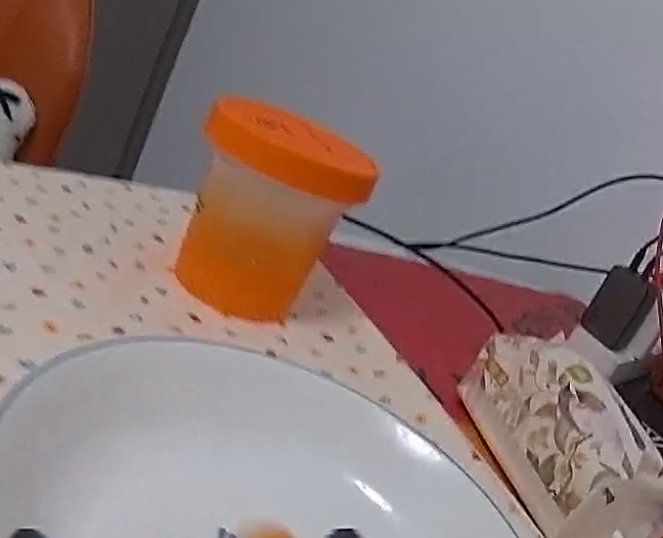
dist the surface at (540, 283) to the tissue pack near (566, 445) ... 63 cm.
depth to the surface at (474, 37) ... 111 cm.
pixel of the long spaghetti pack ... No long spaghetti pack in view.
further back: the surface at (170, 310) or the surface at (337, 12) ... The surface at (337, 12).
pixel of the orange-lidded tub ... (269, 220)
